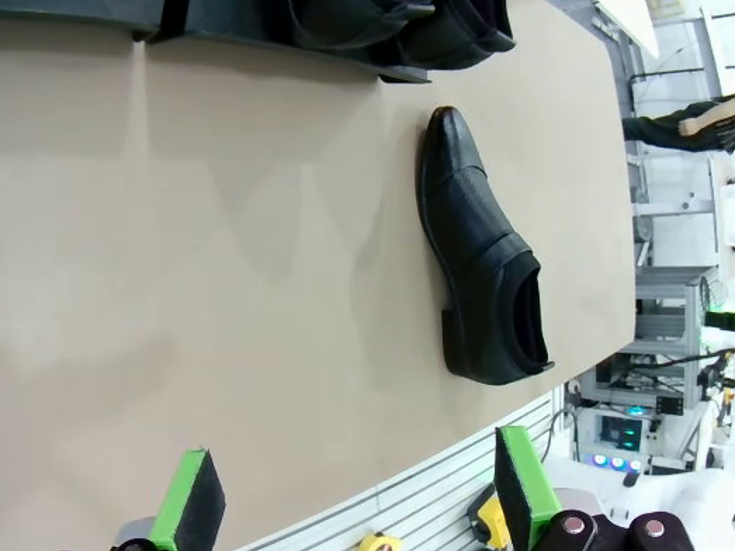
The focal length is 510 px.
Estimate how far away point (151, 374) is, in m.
0.319
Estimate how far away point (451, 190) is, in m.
0.456
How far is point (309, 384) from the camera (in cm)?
40.4
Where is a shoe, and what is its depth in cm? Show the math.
Pixel: (493, 345)
Endpoints: (456, 110), (504, 383)
Size in pixels = sqrt((504 - 456)^2 + (383 - 110)^2) = 277 px
True size: about 26.7 cm
Depth = focal length * true size / size in pixels = 510 * 26.7 / 277 = 49.2 cm
